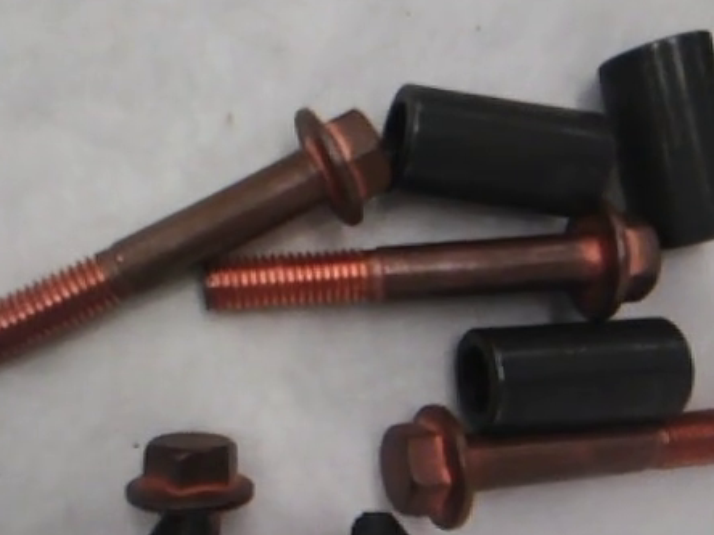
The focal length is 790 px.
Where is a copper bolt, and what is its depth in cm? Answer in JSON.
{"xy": [438, 466], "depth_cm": 12.6}
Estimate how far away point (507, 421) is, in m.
0.127
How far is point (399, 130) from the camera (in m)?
0.128
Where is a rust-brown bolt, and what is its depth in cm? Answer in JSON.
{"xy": [190, 469], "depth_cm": 11.9}
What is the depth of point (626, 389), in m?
0.132
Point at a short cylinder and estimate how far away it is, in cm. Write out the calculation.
Pixel: (562, 375)
Opposite edges: (457, 383), (693, 369)
Apparent span = √((693 − 457)² + (383 − 369)²) = 236 px
True span ≈ 3.9 cm
Distance from the camera = focal length × true span ÷ apparent span = 790 × 3.9 ÷ 236 = 13.1 cm
